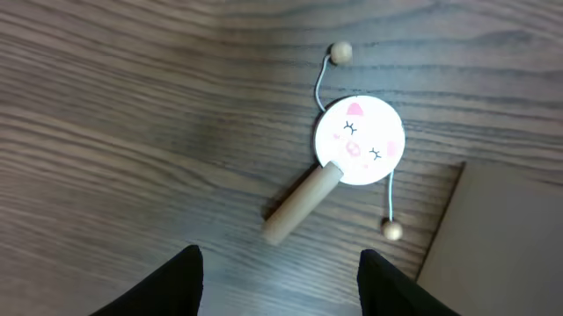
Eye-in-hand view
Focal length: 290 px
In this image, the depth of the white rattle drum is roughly 0.162 meters.
